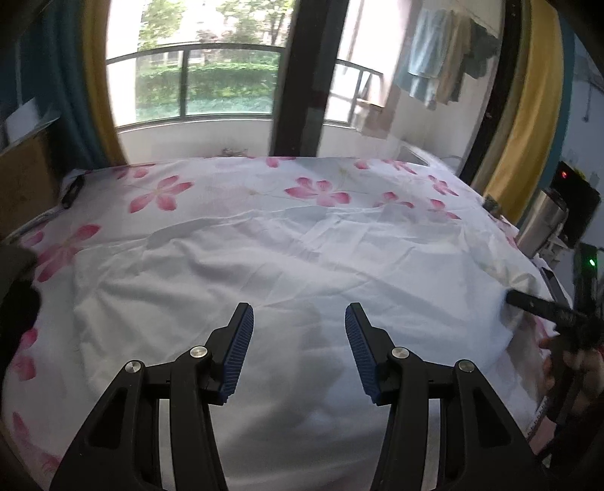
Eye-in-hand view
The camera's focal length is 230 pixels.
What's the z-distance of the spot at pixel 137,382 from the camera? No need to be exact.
2 inches.
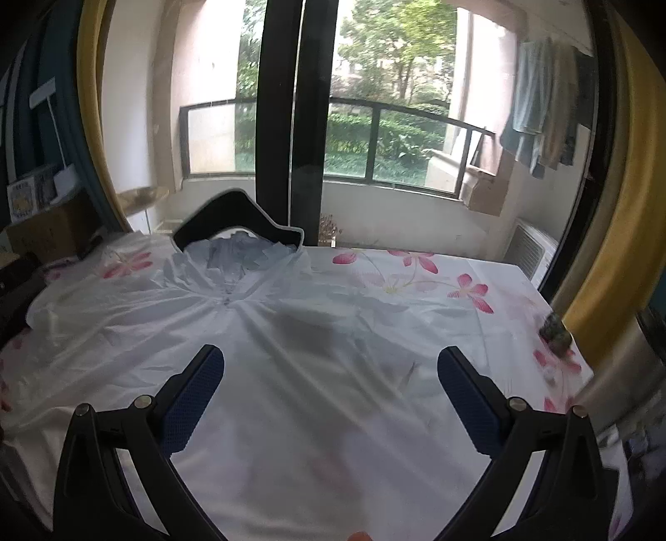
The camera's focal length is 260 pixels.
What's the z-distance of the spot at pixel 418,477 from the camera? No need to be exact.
6 inches.
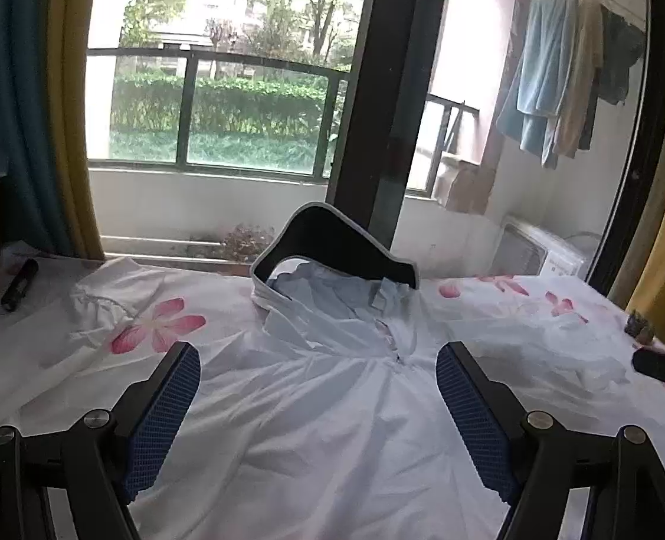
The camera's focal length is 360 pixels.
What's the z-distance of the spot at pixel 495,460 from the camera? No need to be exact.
3 inches.
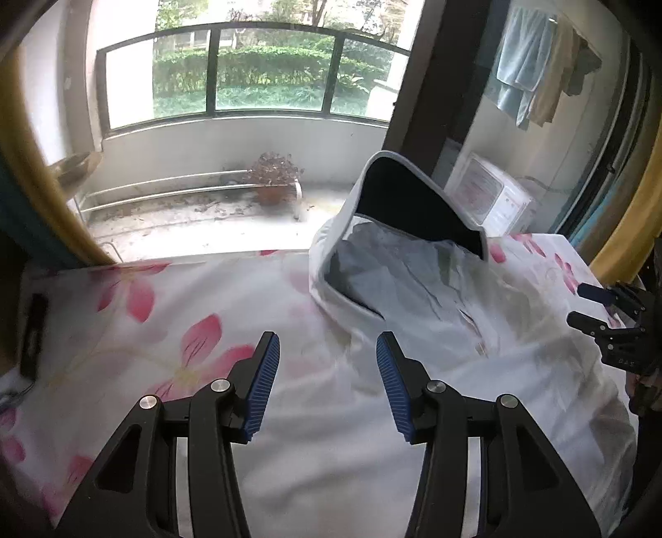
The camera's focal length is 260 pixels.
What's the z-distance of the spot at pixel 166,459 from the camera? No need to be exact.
2 inches.
